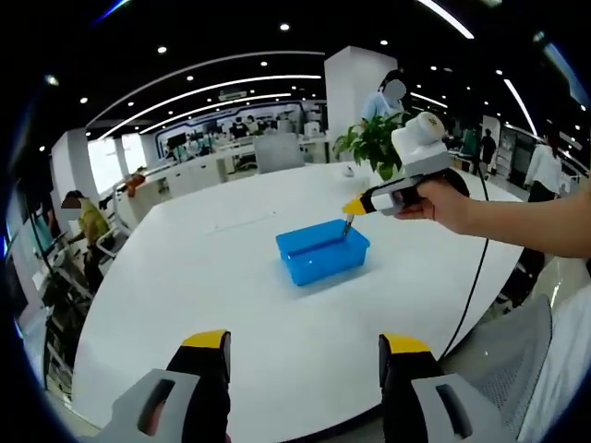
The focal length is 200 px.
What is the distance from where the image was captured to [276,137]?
1574 millimetres

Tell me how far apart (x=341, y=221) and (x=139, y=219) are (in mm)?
2919

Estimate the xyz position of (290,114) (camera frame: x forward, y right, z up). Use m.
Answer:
(4.472, -0.420, 3.286)

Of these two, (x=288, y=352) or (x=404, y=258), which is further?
(x=404, y=258)

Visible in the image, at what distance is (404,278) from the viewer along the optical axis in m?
0.355

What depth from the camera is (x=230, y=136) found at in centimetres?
420.9

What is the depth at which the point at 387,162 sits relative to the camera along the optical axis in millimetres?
612

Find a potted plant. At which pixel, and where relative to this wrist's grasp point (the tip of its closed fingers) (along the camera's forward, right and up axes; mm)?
[373, 144], offset (503, 240, 395)

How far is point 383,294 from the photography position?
32.8 centimetres

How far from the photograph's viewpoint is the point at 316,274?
14.30 inches

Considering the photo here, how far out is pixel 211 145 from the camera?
408.9 cm

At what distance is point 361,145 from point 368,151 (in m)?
0.037

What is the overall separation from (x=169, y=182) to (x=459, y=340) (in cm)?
293.0

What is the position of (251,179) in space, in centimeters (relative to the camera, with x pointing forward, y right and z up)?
(101.3, -30.0, 32.1)

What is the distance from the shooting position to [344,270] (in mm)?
391

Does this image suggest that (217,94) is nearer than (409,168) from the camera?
No

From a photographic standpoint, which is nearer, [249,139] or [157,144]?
[249,139]

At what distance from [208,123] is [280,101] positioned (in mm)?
2003
